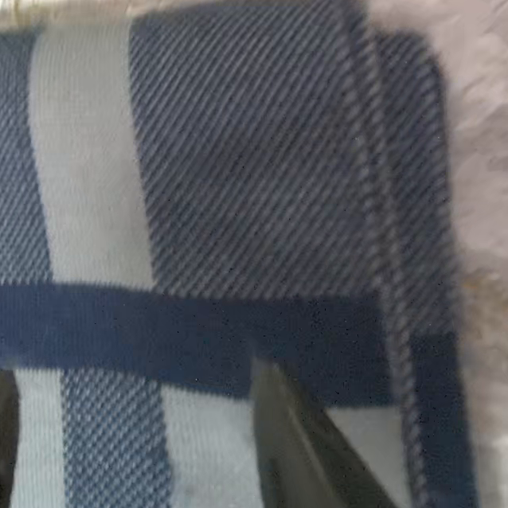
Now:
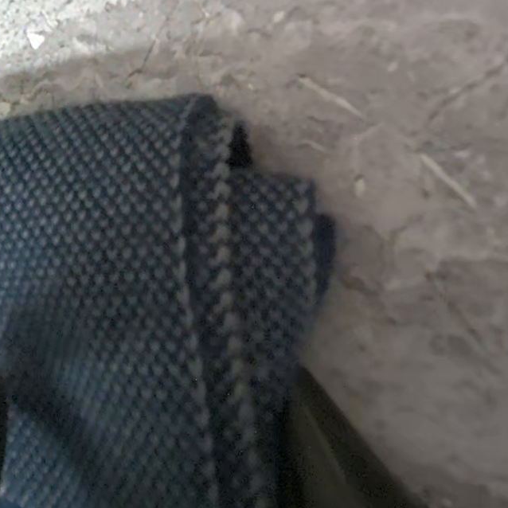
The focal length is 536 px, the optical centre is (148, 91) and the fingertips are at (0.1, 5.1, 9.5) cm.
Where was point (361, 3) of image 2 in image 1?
out of view
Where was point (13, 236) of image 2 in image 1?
[197, 76]
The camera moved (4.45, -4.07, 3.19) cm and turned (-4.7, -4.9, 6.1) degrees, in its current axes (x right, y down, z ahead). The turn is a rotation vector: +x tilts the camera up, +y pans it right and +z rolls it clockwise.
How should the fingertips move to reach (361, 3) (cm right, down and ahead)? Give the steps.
Match in image 1: out of view, so can't triangulate
Depth by eye: about 8.9 cm
Right of the camera = (x - centre x) * depth / focal length = (361 - 148) * 8.9 / 536 = 3.5 cm
Down from the camera = (y - centre y) * depth / focal length = (3 - 91) * 8.9 / 536 = -1.5 cm
Offset = (right, down, depth) - fingertips = (3.5, -1.5, 8.9) - (0.1, 5.1, 9.5) = (3.4, -6.6, -0.6) cm
Would closing now pinch that exact spot? no
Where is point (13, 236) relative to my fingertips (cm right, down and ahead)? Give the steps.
Match in image 1: (197, 76)
Lens distortion: small
With the camera's turn undone = (197, 76) rotated by (4.7, 4.9, -6.1) degrees = (240, 24)
Shift in x = 240 - 13 = 227 px
Pixels from centre = 240 - 148 = 92 px
Depth = (focal length * move right - pixels from centre * move ahead) / shift = (536 * 4.45 - 92 * 3.19) / 227 = (2385.2 - 293.48) / 227 = 2091.72 / 227 = 9.2 cm
Right of the camera: about -2.3 cm
Down from the camera: about 2.3 cm
Offset = (right, down, depth) - fingertips = (-2.3, 2.3, 9.2) - (0.1, 5.1, 9.5) = (-2.4, -2.8, -0.3) cm
Would closing now pinch that exact spot? no
